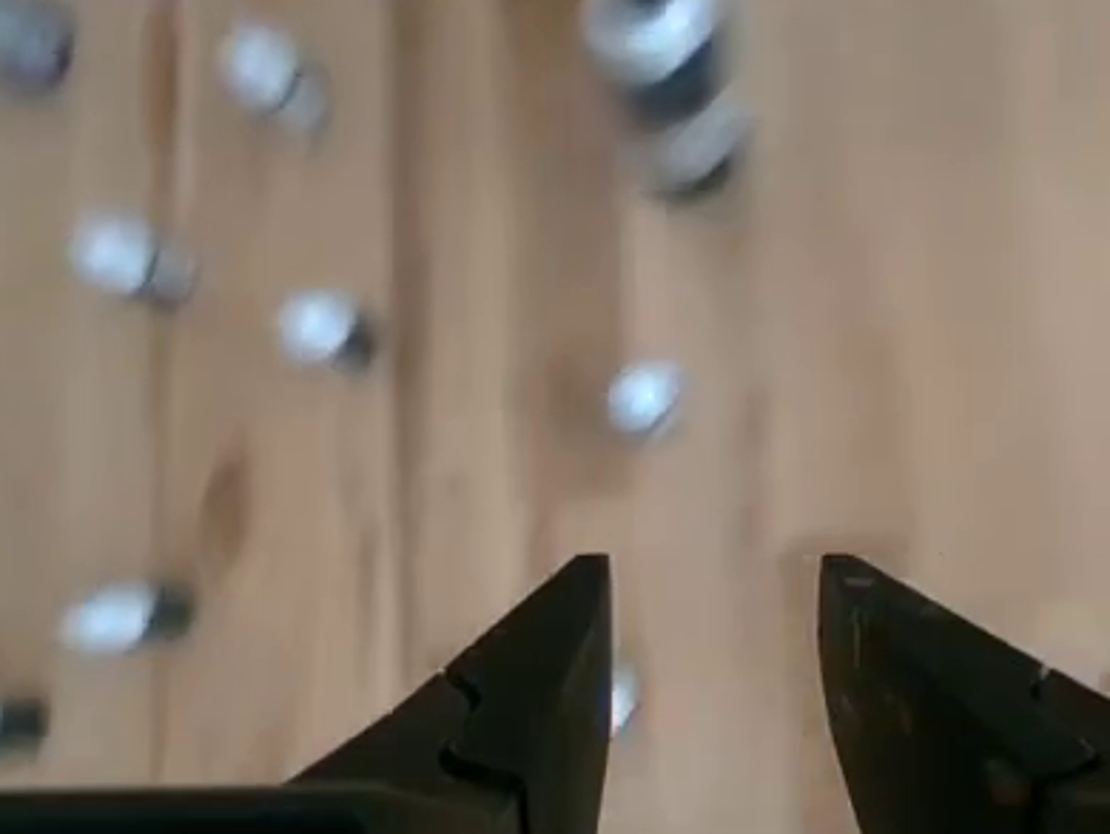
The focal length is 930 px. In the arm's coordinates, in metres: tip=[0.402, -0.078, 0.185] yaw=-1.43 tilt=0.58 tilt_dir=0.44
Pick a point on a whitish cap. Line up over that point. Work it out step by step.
Whitish cap: at (320, 314)
Spot straight below the gripper: (776, 603)
Gap right in the image ≈ -0.143 m
Gap up in the image ≈ 0.092 m
Image right, in the arm's axes = (cos(yaw), sin(yaw)) = (cos(-1.43), sin(-1.43)) = (0.140, -0.990)
Image up, in the arm's axes = (-sin(yaw), cos(yaw)) = (0.990, 0.140)
Move = gap right × image right + gap up × image up = -0.143 × (0.140, -0.990) + 0.092 × (0.990, 0.140) = (0.071, 0.154) m
New position = tip + move = (0.402, -0.078) + (0.071, 0.154) = (0.473, 0.076) m
Length of the move = √(0.071² + 0.154²) = 0.170 m
Lined up before moving (within 0.02 m)? 0.170 ≥ 0.02, so no
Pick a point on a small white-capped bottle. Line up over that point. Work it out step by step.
Small white-capped bottle: at (123, 260)
Spot straight below the gripper: (776, 603)
Gap right in the image ≈ -0.218 m
Gap up in the image ≈ 0.117 m
Image right, in the arm's axes = (cos(yaw), sin(yaw)) = (cos(-1.43), sin(-1.43)) = (0.140, -0.990)
Image up, in the arm's axes = (-sin(yaw), cos(yaw)) = (0.990, 0.140)
Move = gap right × image right + gap up × image up = -0.218 × (0.140, -0.990) + 0.117 × (0.990, 0.140) = (0.085, 0.232) m
New position = tip + move = (0.402, -0.078) + (0.085, 0.232) = (0.487, 0.154) m
Length of the move = √(0.085² + 0.232²) = 0.247 m
Lined up before moving (within 0.02 m)? 0.247 ≥ 0.02, so no
